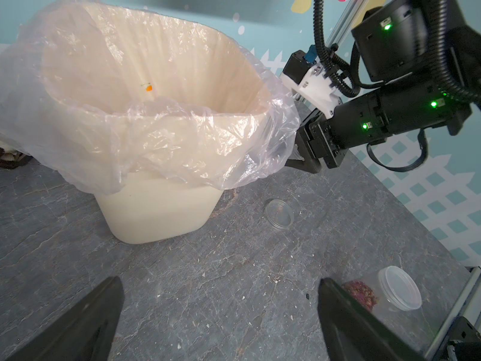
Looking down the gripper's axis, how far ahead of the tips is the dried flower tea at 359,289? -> 15.8 cm
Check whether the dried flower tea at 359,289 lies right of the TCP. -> yes
